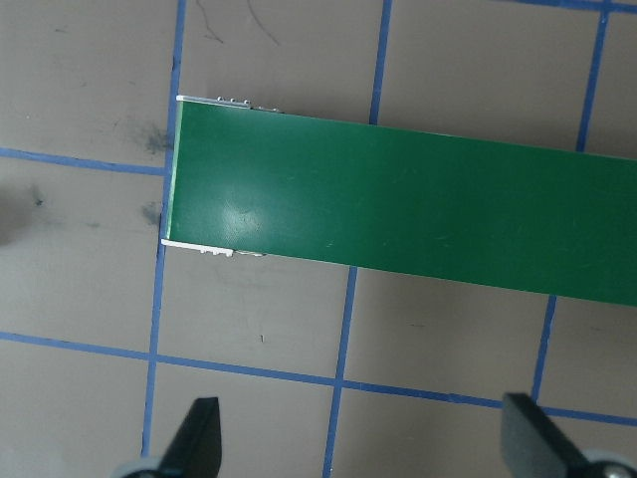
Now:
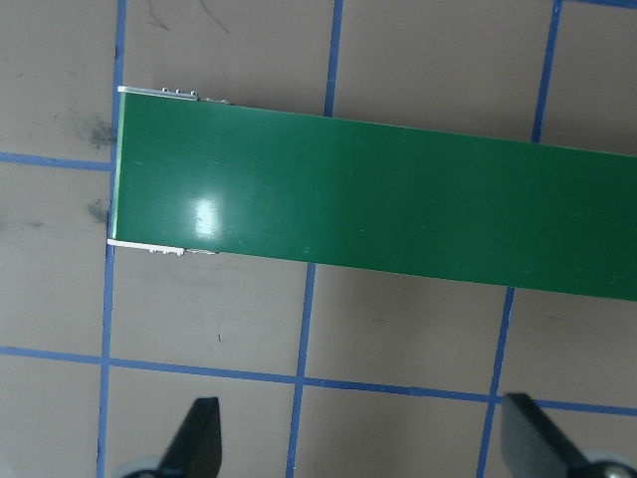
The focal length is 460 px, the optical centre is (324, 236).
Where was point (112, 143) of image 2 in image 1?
[167, 149]
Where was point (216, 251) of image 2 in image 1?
[263, 253]
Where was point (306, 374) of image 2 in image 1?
[345, 377]
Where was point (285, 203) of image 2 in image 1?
[331, 208]
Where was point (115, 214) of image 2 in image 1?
[169, 216]
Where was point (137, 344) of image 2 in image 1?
[184, 341]
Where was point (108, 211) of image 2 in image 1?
[161, 213]
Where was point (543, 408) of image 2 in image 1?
[585, 421]
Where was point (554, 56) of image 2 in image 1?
[600, 66]
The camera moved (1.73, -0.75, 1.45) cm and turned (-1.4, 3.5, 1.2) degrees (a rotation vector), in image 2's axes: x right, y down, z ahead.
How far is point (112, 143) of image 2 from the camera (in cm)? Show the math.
Match in image 1: (167, 149)
Lens distortion: small
With the camera's turn undone = (167, 149) rotated by (1.4, -3.5, -1.2) degrees = (132, 139)
Parallax in x = 132 − 112 = 20 px
Pixels from centre = 132 − 324 = -192 px
Depth = (focal length × move right − pixels from centre × move ahead) ÷ parallax = (460 × 1.73 − (-192) × 1.45) ÷ 20 = (795.8 − (-278.4)) ÷ 20 = 1074.2 ÷ 20 = 53.7 cm
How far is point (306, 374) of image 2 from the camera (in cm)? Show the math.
Match in image 1: (345, 377)
Lens distortion: small
With the camera's turn undone = (345, 377) rotated by (1.4, -3.5, -1.2) degrees = (320, 364)
Parallax in x = 320 − 306 = 14 px
Pixels from centre = 320 − 324 = -4 px
Depth = (focal length × move right − pixels from centre × move ahead) ÷ parallax = (460 × 1.73 − (-4) × 1.45) ÷ 14 = (795.8 − (-5.8)) ÷ 14 = 801.6 ÷ 14 = 57.3 cm
